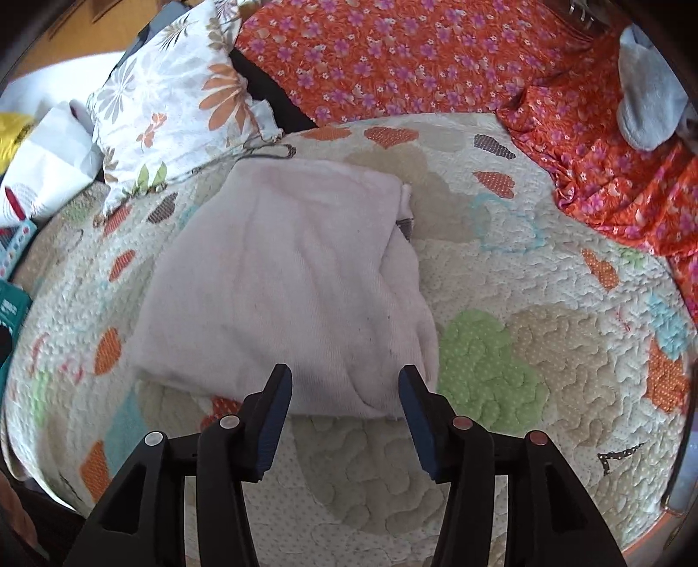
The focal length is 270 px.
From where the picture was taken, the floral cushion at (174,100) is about 308 millimeters away.
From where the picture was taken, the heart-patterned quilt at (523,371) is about 153 millimeters away.
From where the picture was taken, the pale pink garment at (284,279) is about 164 millimeters away.
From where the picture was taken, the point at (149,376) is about 147 millimeters away.
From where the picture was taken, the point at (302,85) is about 394 millimeters away.
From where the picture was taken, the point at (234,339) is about 152 millimeters away.
